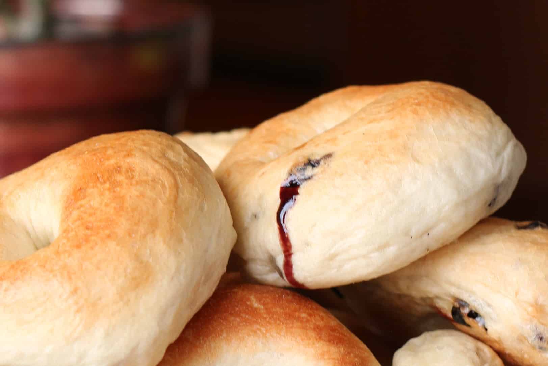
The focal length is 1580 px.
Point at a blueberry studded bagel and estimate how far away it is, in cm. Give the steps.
Pixel: (364, 181)
Opposite edges: (234, 221), (515, 140)
Size in pixels = √((515 - 234)² + (221 - 140)²) = 292 px
Actual size ≈ 9.5 cm
Depth = focal length × actual size / size in pixels = 1580 × 9.5 / 292 = 51.4 cm
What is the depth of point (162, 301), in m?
0.48
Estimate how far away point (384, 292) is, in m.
0.54
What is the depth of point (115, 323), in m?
0.47
